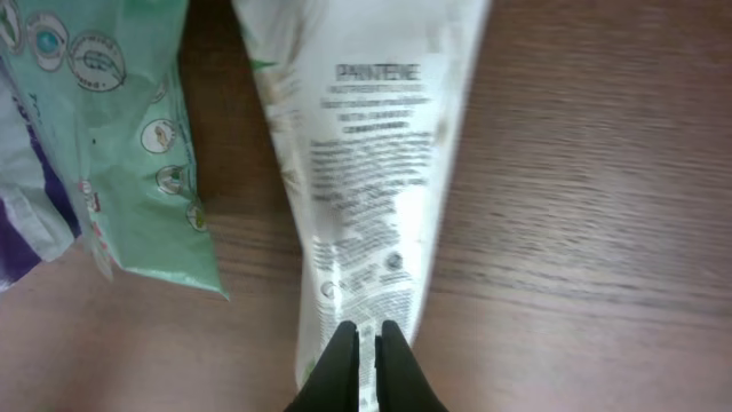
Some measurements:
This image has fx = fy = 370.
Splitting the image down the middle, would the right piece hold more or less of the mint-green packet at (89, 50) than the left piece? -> less
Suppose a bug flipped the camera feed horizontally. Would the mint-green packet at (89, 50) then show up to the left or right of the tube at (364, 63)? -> right
